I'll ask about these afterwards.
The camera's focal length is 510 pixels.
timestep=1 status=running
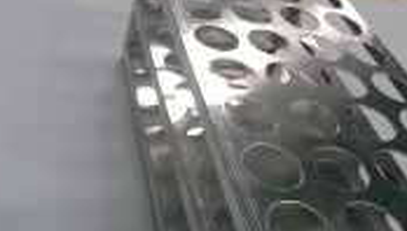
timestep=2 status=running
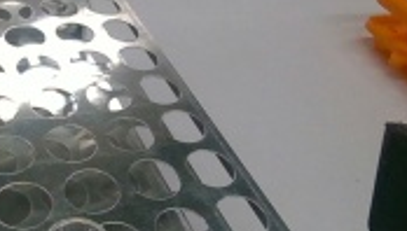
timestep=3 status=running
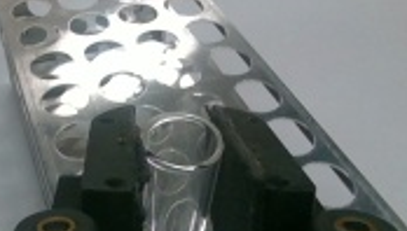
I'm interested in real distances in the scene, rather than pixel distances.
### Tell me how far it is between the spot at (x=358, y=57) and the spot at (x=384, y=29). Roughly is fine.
0.04 m

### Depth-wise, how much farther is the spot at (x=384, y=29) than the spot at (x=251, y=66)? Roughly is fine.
0.16 m

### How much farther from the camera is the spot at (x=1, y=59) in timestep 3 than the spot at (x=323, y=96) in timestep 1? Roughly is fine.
0.13 m

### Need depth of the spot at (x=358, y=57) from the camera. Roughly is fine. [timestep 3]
0.35 m

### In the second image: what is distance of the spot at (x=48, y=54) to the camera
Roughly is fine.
0.22 m

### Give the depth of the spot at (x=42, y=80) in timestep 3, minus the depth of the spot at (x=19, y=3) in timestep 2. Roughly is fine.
-0.04 m

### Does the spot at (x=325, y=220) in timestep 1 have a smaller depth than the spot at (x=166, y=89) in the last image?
yes

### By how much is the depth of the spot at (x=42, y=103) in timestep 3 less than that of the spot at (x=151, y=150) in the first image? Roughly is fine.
0.05 m

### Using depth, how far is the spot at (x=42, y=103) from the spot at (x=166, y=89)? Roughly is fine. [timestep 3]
0.05 m

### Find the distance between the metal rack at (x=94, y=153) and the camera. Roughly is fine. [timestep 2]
0.18 m

